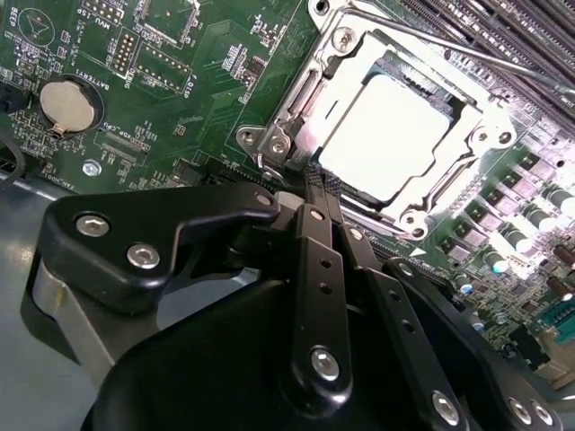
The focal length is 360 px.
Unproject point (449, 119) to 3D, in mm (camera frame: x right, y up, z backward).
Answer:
(65, 37, -141)

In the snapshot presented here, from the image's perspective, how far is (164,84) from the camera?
138mm

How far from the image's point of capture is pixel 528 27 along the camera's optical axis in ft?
0.419

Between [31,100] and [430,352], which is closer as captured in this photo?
[430,352]

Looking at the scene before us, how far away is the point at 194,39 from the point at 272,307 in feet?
0.339

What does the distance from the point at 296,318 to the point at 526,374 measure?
8.21 inches

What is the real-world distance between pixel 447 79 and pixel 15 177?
0.171 meters

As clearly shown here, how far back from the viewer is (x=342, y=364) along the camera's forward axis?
65mm

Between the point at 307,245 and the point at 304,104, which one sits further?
the point at 304,104

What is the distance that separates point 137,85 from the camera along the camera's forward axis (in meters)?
0.138

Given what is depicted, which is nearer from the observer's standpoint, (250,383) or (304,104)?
(250,383)

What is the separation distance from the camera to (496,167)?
0.158 meters

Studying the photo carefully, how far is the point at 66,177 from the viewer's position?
0.157 metres

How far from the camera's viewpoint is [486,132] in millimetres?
143

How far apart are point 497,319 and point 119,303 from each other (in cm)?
20.8

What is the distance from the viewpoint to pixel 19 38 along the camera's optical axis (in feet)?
0.423

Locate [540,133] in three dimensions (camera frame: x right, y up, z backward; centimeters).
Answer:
(10.8, 3.4, -15.0)

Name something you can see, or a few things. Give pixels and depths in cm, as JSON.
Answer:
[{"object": "thin silver cpu cover", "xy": [289, 118], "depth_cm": 13.9}, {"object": "silver-grey cpu", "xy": [386, 135], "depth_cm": 14.0}, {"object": "thin metal locking lever", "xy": [449, 46], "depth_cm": 13.1}]
